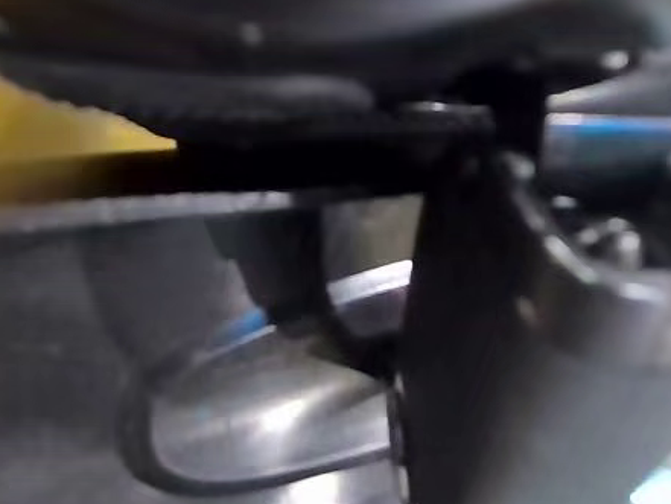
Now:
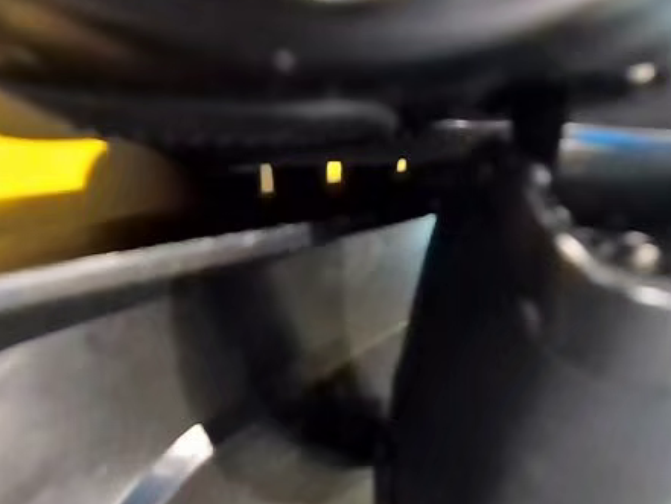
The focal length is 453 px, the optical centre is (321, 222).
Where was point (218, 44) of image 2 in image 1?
moved
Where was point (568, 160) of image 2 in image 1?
moved
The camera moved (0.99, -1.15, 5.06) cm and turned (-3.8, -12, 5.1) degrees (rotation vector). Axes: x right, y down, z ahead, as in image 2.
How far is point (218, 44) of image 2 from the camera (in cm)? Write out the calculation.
In image 1: it moved, so can't triangulate
Estimated depth ~ 5.2 cm
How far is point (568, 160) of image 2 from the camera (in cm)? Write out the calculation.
In image 1: it moved, so can't triangulate
Estimated depth ~ 5.1 cm
